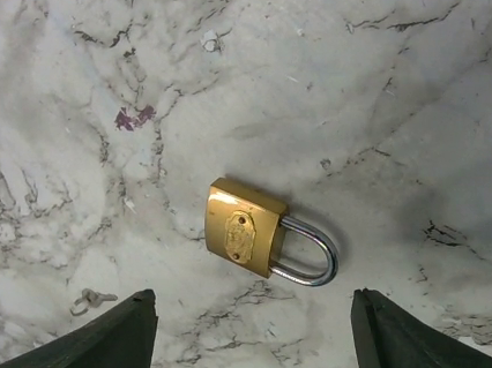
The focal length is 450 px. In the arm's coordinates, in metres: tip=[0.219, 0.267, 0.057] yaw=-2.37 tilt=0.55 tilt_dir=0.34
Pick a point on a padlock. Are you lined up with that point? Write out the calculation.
Padlock: at (246, 223)
Going straight down, the gripper lands at: (310, 237)
Error right in the picture ≈ -0.023 m
Error up in the picture ≈ 0.005 m
Picture right, in the arm's axes = (cos(yaw), sin(yaw)) = (cos(-2.37), sin(-2.37)) = (-0.717, -0.697)
Picture up, in the arm's axes = (-sin(yaw), cos(yaw)) = (0.697, -0.717)
Move = error right × picture right + error up × picture up = -0.023 × (-0.717, -0.697) + 0.005 × (0.697, -0.717) = (0.020, 0.012) m
Target = tip + move = (0.219, 0.267) + (0.020, 0.012) = (0.239, 0.279) m
Distance to move = √(0.020² + 0.012²) = 0.023 m
Lined up (within 0.02 m)? 0.023 ≥ 0.02, so no
